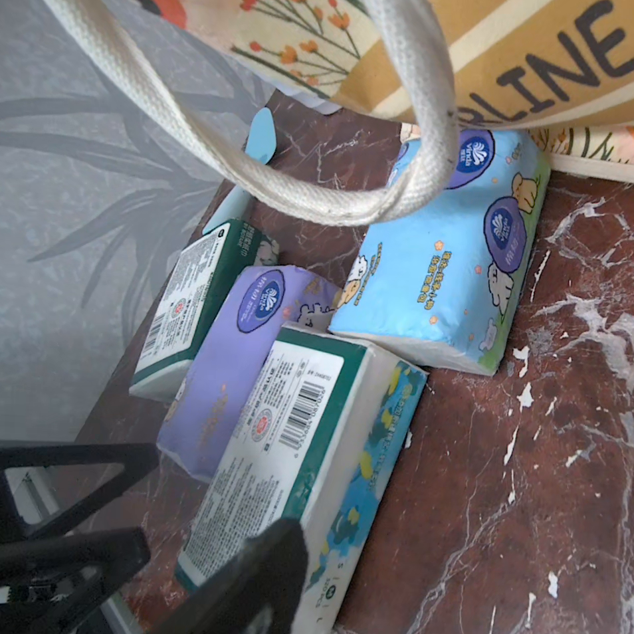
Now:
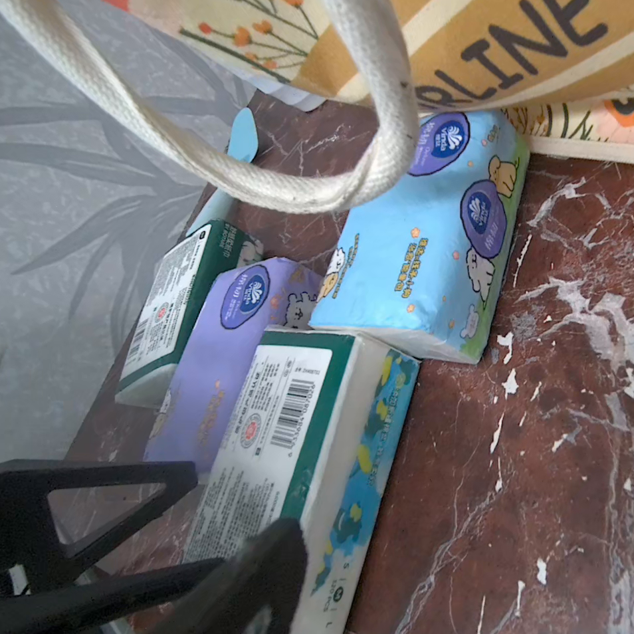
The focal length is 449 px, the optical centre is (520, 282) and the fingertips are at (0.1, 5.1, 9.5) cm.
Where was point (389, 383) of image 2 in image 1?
[396, 393]
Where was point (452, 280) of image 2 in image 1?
[473, 293]
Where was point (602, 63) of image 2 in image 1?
[632, 94]
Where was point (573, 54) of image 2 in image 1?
[605, 84]
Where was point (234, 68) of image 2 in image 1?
[273, 79]
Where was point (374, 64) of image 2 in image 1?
[425, 95]
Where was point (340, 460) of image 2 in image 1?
[342, 464]
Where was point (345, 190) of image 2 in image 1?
[380, 206]
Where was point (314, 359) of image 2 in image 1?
[326, 364]
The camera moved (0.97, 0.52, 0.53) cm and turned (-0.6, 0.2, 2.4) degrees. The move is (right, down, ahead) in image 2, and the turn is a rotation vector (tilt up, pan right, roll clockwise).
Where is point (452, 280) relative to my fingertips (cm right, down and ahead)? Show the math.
In image 1: (473, 293)
Lens distortion: small
Corrected for the turn = (473, 293) rotated by (0.6, -0.2, -2.4) degrees = (472, 290)
Shift in x = 472 - 452 = 20 px
Pixels from centre = 472 - 520 = -48 px
Depth = (focal length * move right - pixels from centre * move ahead) / shift = (449 * 0.97 - (-48) * 0.53) / 20 = (435.53 - (-25.44)) / 20 = 460.97 / 20 = 23.0 cm
Right of the camera = (x - centre x) * depth / focal length = (452 - 520) * 23.0 / 449 = -3.5 cm
Down from the camera = (y - centre y) * depth / focal length = (280 - 282) * 23.0 / 449 = -0.1 cm
From the fingertips = (right, down, depth) - fingertips = (-3.5, -0.1, 23.0) - (0.1, 5.1, 9.5) = (-3.6, -5.2, 13.5) cm
Would closing now pinch that exact spot? no
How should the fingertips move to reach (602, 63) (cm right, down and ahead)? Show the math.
In image 1: (632, 94)
Lens distortion: small
Corrected for the turn = (632, 94) rotated by (0.6, -0.2, -2.4) degrees = (623, 84)
Shift in x = 623 - 602 = 21 px
Pixels from centre = 623 - 520 = 103 px
Depth = (focal length * move right - pixels from centre * move ahead) / shift = (449 * 0.97 - 103 * 0.53) / 21 = (435.53 - 54.59) / 21 = 380.94 / 21 = 18.1 cm
Right of the camera ~ 3.3 cm
Down from the camera ~ -8.2 cm
From the fingertips = (right, down, depth) - fingertips = (3.3, -8.2, 18.1) - (0.1, 5.1, 9.5) = (3.2, -13.3, 8.6) cm
Would closing now pinch that exact spot? no
